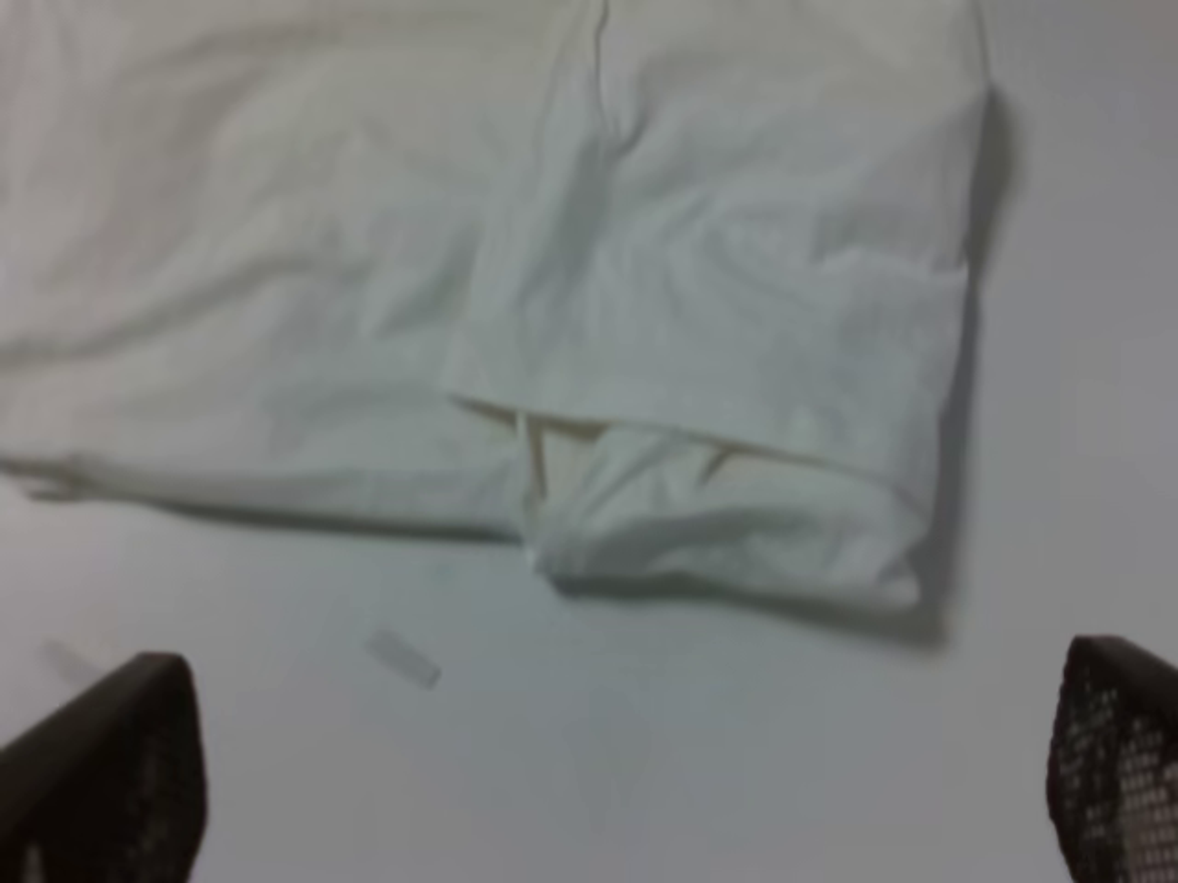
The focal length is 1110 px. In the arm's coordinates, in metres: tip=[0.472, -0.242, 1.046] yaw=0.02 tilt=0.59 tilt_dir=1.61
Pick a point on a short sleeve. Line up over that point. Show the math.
Short sleeve: at (551, 275)
Going straight down, the gripper lands at: (611, 690)
Gap right in the picture ≈ -0.022 m
Gap up in the picture ≈ 0.164 m
Picture right, in the arm's axes = (cos(yaw), sin(yaw)) = (cos(0.02), sin(0.02)) = (1.000, 0.020)
Picture up, in the arm's axes = (-sin(yaw), cos(yaw)) = (-0.020, 1.000)
Move = gap right · picture right + gap up · picture up = -0.022 · (1.000, 0.020) + 0.164 · (-0.020, 1.000) = (-0.025, 0.164) m
Goal = tip + move = (0.472, -0.242) + (-0.025, 0.164) = (0.447, -0.078) m
Distance to move = √((-0.025)² + 0.164²) = 0.166 m
Already lined up (within 0.02 m)? 0.166 ≥ 0.02, so no
